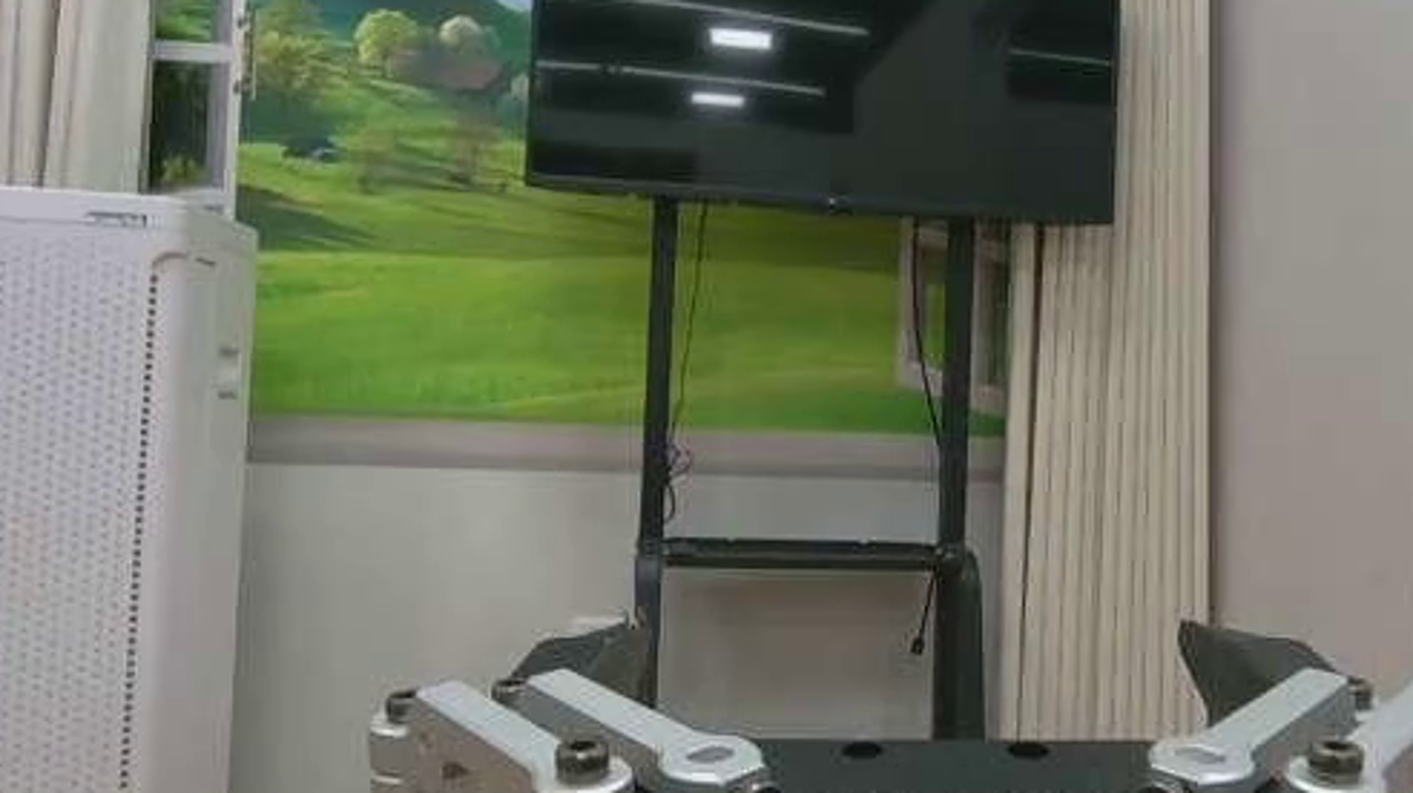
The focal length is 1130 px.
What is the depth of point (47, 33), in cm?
173.4
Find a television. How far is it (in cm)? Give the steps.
Position in the image: (819, 21)
Opposite edges: (532, 7), (1118, 55)
Size in the image = sqrt((1118 - 532)^2 + (55 - 7)^2) = 588 px
Real size ≈ 94.4 cm
Distance = focal length * real size / size in the image = 1130 * 94.4 / 588 = 181.4 cm
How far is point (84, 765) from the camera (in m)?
1.376
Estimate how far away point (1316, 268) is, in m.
1.719
